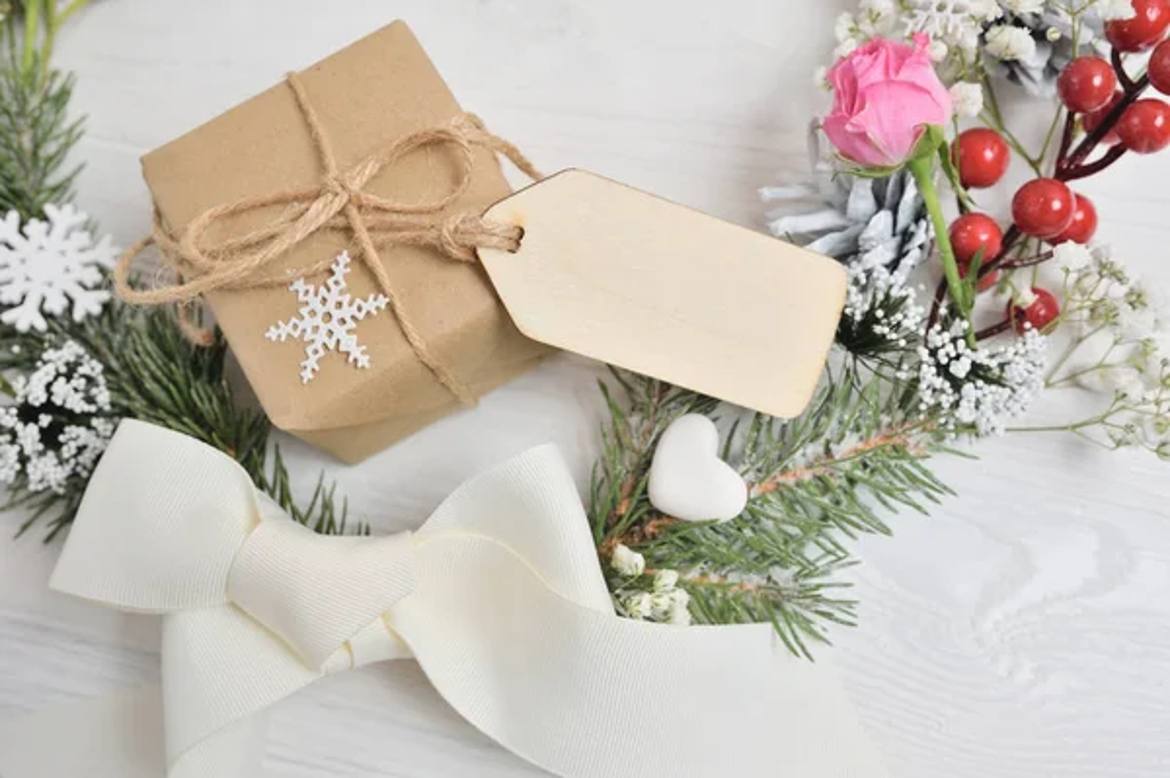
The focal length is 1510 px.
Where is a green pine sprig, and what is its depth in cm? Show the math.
Pixel: (784, 502)
Edge pixels: (593, 529), (933, 474)
Size in the image = sqrt((933 - 593)**2 + (529 - 474)**2) = 344 px
True size ~ 8.7 cm
Depth = focal length * true size / size in the image = 1510 * 8.7 / 344 = 38.2 cm
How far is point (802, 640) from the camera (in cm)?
38.6
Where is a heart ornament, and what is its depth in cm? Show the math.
Pixel: (695, 474)
Edge pixels: (671, 424), (716, 519)
Size in the image = sqrt((716 - 671)**2 + (519 - 424)**2) = 105 px
True size ~ 2.6 cm
Depth = focal length * true size / size in the image = 1510 * 2.6 / 105 = 37.4 cm
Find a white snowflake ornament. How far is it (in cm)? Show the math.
Pixel: (328, 320)
Edge pixels: (301, 381), (348, 252)
Size in the image = sqrt((348 - 301)**2 + (381 - 252)**2) = 137 px
True size ~ 3.3 cm
Depth = focal length * true size / size in the image = 1510 * 3.3 / 137 = 36.4 cm
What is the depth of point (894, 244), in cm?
38.0
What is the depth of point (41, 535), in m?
0.398
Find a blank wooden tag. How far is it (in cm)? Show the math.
Pixel: (667, 291)
Edge pixels: (488, 217), (827, 350)
Size in the image = sqrt((827 - 488)**2 + (350 - 217)**2) = 364 px
True size ~ 8.8 cm
Depth = focal length * true size / size in the image = 1510 * 8.8 / 364 = 36.5 cm
